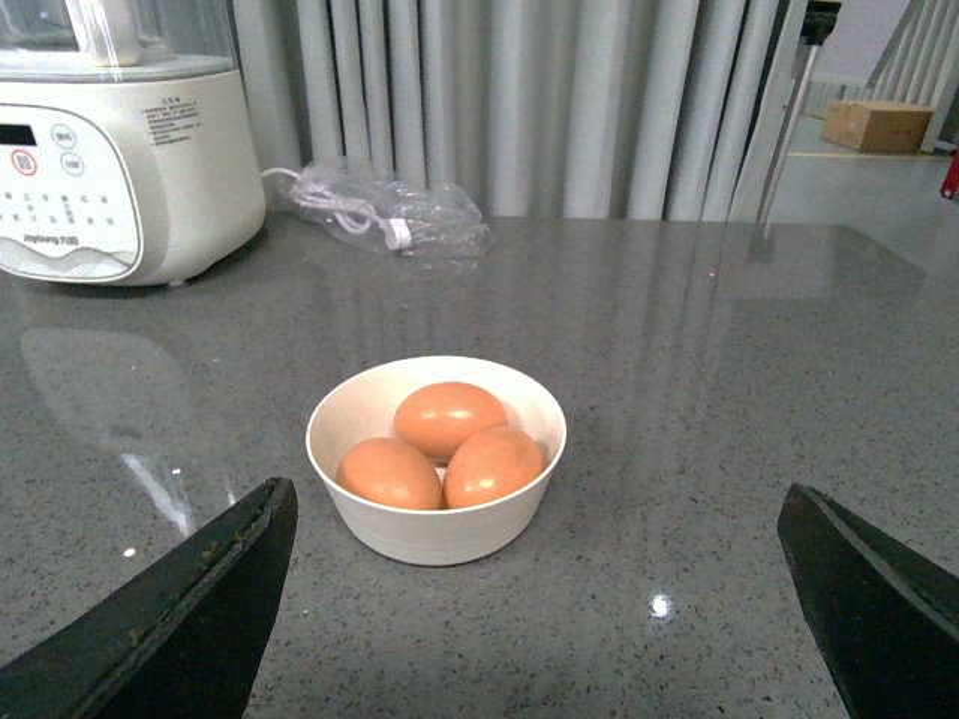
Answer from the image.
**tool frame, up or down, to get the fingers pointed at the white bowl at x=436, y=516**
down

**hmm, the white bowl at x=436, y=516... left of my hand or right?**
left

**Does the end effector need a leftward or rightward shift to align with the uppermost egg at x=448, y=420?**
left

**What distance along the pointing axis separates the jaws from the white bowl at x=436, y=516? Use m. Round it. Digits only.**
0.09

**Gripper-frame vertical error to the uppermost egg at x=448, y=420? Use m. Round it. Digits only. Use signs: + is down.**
0.10

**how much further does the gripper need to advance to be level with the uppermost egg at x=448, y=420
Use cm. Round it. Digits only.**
16

